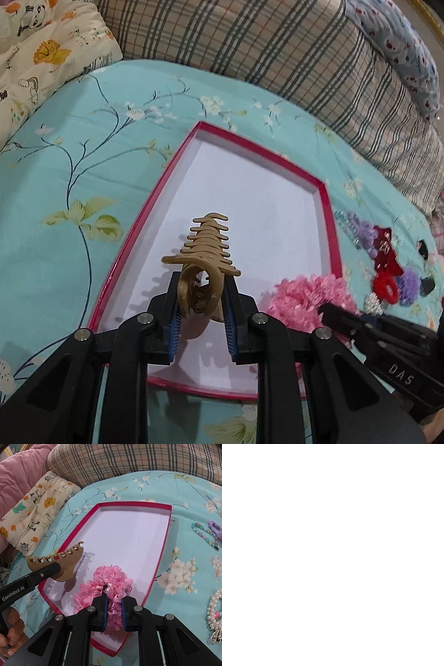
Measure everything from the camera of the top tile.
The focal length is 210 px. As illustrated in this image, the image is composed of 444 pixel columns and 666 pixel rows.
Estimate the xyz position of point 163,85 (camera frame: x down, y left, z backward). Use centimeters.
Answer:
(-22.7, 9.2, -28.6)

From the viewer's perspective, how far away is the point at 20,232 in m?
0.117

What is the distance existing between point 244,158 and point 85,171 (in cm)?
20.8

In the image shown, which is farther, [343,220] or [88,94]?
[343,220]

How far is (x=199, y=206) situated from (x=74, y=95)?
0.261m

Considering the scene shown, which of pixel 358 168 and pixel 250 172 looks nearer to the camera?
pixel 250 172

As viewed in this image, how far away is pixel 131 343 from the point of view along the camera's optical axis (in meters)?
0.060

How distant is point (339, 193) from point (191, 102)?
307 mm

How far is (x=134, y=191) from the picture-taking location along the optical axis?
0.190 meters

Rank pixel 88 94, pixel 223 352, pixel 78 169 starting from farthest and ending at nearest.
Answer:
pixel 88 94 > pixel 78 169 > pixel 223 352

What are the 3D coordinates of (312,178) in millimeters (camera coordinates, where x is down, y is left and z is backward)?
(-65, -140, -298)

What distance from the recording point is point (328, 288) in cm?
16.0

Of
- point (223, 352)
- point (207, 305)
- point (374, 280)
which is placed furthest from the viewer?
point (374, 280)

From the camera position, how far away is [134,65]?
295 millimetres

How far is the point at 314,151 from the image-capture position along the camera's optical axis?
1.192 feet

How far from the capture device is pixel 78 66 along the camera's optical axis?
220 mm

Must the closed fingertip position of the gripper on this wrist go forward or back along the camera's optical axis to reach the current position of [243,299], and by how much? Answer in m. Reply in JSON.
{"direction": "back", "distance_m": 0.035}

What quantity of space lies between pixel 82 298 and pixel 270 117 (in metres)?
0.388

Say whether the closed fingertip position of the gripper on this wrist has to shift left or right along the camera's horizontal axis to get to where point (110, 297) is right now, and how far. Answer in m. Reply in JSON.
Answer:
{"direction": "left", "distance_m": 0.064}

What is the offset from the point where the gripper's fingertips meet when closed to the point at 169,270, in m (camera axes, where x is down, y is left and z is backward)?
(0.003, 0.029, -0.035)

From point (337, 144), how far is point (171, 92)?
1.219 ft

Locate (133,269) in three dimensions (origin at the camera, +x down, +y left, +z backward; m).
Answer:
(0.037, 0.068, -0.150)

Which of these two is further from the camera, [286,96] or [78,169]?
[286,96]

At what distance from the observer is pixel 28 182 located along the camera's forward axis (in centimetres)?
14.1

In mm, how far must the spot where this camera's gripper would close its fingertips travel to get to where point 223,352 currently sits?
68

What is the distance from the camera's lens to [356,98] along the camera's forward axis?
1.210ft
